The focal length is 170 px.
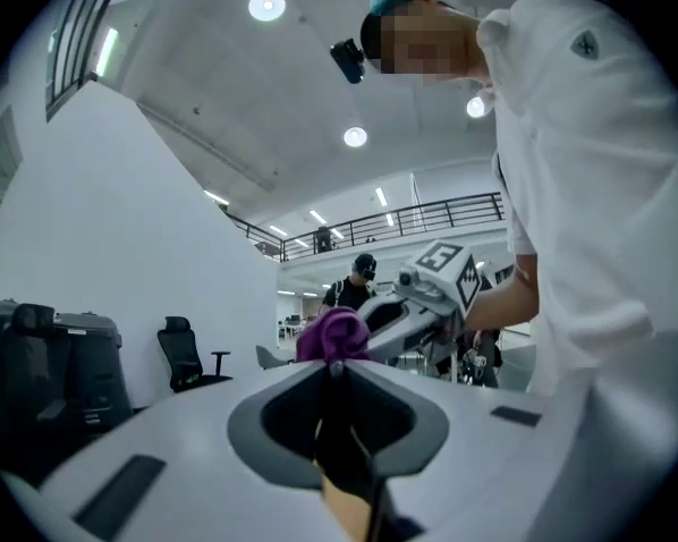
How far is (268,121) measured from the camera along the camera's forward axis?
12.048 feet

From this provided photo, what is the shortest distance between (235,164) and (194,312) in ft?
17.735

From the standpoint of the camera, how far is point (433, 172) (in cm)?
429.3

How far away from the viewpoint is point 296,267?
522.3 centimetres

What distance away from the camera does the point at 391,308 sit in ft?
0.778

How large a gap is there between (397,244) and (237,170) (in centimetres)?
569.4

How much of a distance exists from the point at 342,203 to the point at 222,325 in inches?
236.56

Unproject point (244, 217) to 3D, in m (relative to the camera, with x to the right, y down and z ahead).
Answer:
(-4.279, -2.476, 7.007)

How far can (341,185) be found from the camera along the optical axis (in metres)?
5.238

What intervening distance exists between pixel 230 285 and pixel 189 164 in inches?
215.54

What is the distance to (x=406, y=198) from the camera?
613.5 centimetres

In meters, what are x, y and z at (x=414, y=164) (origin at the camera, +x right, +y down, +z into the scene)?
(2.209, -3.108, 4.354)

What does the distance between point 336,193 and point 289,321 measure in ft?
20.462

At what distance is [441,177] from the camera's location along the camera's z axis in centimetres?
417.6

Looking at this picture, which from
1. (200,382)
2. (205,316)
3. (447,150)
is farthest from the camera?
(447,150)

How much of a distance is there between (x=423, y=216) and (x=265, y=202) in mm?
5907

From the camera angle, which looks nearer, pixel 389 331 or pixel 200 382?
pixel 389 331

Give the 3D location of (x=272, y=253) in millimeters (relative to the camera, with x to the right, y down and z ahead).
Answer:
(-2249, -607, 5572)

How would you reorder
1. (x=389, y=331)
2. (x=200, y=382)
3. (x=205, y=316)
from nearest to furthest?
(x=389, y=331) → (x=200, y=382) → (x=205, y=316)

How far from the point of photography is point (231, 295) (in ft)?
7.435

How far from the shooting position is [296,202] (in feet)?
19.409

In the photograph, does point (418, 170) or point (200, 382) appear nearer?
point (200, 382)
